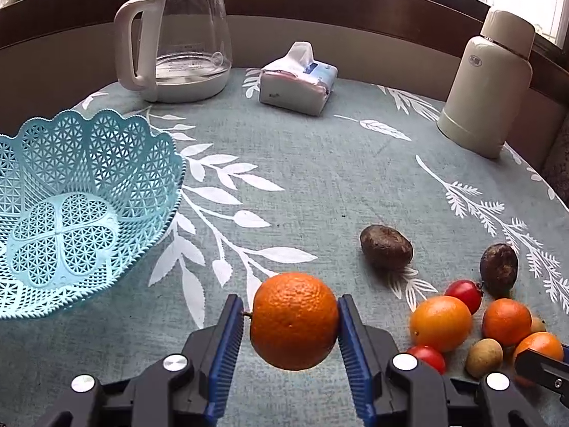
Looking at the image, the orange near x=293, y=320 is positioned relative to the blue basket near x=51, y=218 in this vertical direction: down.
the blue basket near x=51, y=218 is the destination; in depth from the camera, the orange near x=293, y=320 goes farther
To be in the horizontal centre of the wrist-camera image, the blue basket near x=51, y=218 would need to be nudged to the right.
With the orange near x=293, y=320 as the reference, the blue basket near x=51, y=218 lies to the left in the picture.
